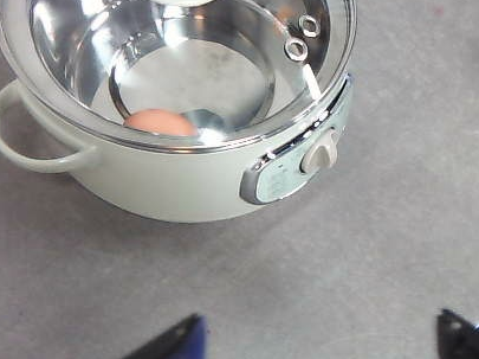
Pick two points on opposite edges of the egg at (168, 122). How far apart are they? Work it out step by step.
Actual span ≈ 4.6 cm
Endpoints: (130, 116), (196, 128)
Span in the image = √((196 − 130)² + (128 − 116)²) = 67 px
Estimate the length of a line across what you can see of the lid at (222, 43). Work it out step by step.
Actual span ≈ 22.7 cm
Endpoints: (0, 43), (351, 43)
Span in the image = 351 − 0 = 351 px
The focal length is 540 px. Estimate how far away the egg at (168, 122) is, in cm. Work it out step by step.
Distance from the camera = focal length × actual span ÷ span in the image = 540 × 4.6 ÷ 67 = 37.1 cm
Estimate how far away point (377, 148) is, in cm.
50.9
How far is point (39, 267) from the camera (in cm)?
42.5
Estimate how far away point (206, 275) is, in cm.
44.1
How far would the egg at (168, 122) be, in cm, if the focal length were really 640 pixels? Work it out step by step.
Distance from the camera = focal length × actual span ÷ span in the image = 640 × 4.6 ÷ 67 = 43.9 cm
